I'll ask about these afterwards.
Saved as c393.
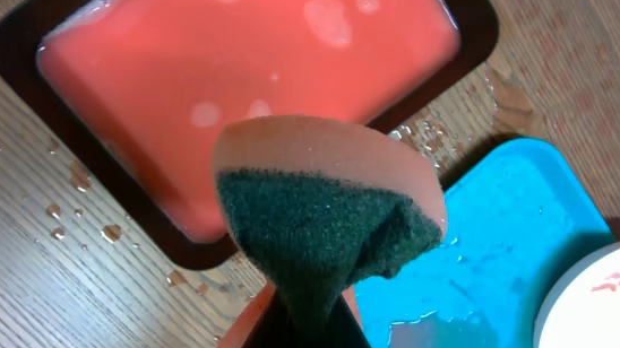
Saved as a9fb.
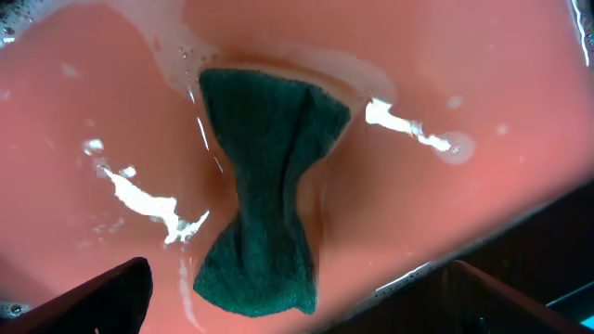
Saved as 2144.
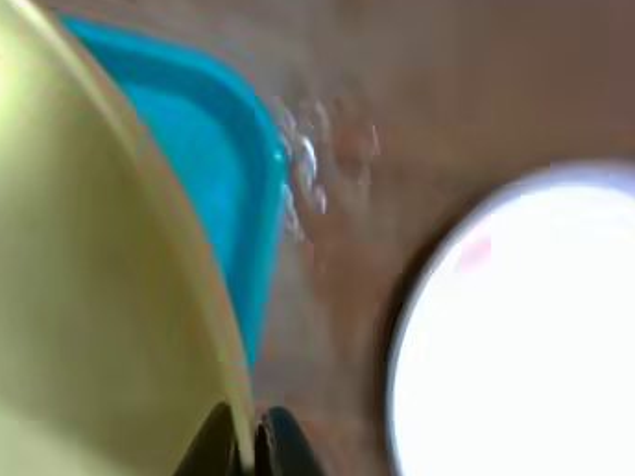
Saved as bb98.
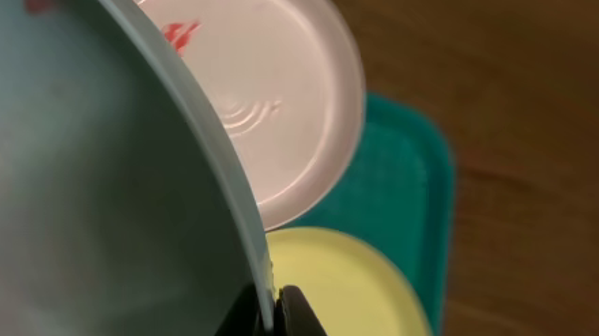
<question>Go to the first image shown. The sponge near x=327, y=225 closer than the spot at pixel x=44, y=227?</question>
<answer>Yes</answer>
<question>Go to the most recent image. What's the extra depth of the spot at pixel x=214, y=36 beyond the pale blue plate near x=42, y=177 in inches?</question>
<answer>Roughly 7.4 inches.</answer>
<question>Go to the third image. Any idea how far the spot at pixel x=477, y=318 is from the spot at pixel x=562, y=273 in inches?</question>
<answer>About 1.7 inches.</answer>
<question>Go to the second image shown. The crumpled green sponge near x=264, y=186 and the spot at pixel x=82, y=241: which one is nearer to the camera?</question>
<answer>It's the crumpled green sponge near x=264, y=186.</answer>
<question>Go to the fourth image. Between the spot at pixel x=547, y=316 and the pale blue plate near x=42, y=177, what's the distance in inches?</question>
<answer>Straight line: 15.6 inches.</answer>
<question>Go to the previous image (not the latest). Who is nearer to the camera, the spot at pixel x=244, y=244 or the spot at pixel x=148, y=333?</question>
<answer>The spot at pixel x=148, y=333 is nearer the lens.</answer>
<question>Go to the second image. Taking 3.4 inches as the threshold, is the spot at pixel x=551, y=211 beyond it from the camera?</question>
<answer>Yes</answer>
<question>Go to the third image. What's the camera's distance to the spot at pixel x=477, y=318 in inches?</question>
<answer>Depth: 10.3 inches.</answer>
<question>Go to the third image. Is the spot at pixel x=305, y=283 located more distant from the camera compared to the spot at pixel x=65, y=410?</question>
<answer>Yes</answer>
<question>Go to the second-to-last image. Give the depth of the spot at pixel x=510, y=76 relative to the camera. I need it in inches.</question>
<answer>It's 10.4 inches away.</answer>
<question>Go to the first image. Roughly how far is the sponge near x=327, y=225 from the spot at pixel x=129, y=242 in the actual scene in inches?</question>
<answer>Best guess: 9.4 inches.</answer>
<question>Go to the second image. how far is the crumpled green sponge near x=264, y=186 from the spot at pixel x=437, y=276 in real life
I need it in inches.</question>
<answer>3.8 inches or so.</answer>
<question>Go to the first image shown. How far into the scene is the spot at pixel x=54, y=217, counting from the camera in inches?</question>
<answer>Its depth is about 10.0 inches.</answer>
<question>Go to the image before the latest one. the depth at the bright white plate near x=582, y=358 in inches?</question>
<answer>The depth is 10.8 inches.</answer>
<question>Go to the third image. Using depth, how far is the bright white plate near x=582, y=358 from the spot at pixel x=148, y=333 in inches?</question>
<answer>About 9.0 inches, straight-line.</answer>
